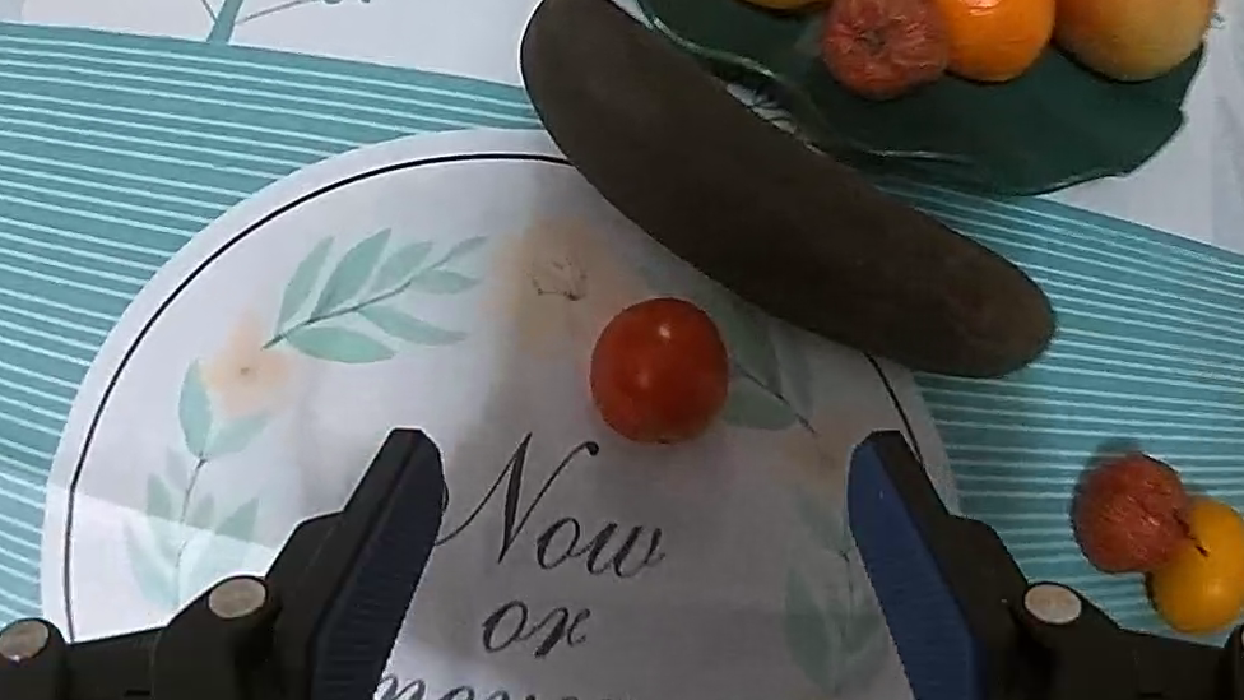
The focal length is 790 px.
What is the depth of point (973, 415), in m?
0.18
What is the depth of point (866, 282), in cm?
15.3
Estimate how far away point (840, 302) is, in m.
0.16
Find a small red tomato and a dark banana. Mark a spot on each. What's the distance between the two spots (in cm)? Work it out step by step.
Small red tomato: at (657, 364), depth ≈ 14.4 cm
Dark banana: at (784, 226), depth ≈ 15.3 cm
Gap across the image ≈ 3.6 cm
Depth gap = 15.3 - 14.4 = 0.9 cm
Distance = sqrt(gap across the image^2 + depth gap^2) = sqrt(3.6^2 + 0.9^2) = 3.7 cm
